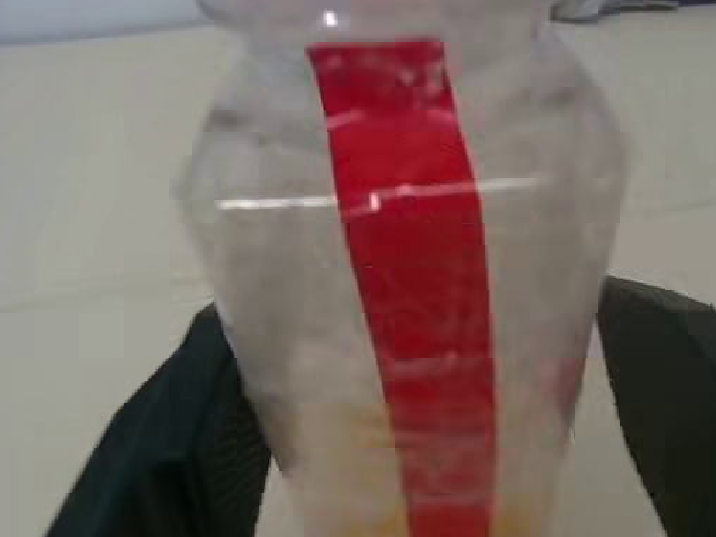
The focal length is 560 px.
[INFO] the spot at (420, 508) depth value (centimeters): 7
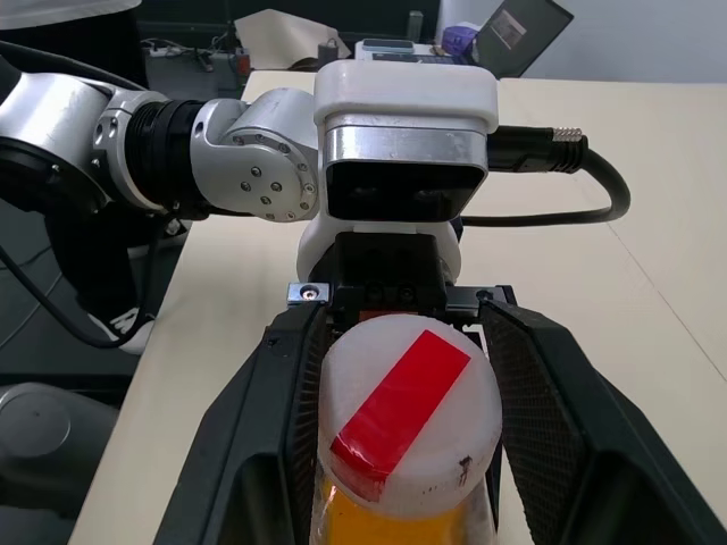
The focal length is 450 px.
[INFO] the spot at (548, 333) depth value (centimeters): 8
